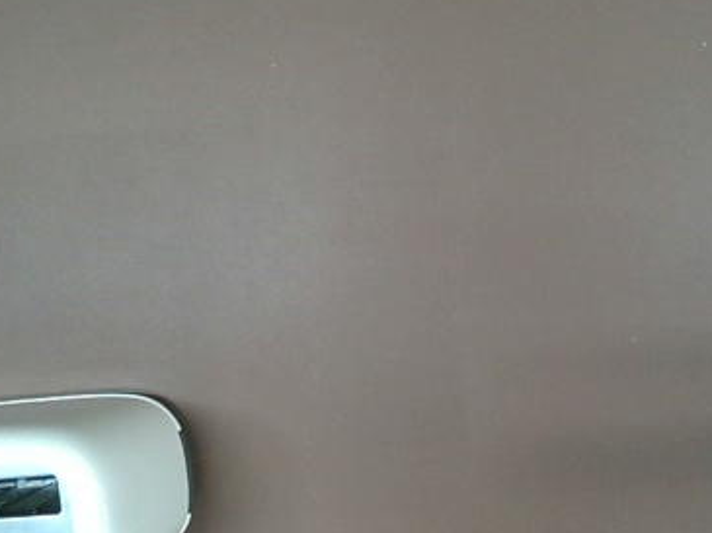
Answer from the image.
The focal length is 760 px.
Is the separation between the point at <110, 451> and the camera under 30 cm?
no
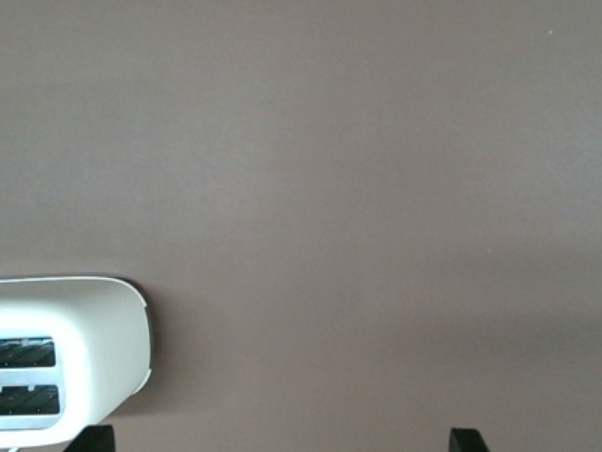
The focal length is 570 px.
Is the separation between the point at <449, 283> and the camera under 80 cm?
yes
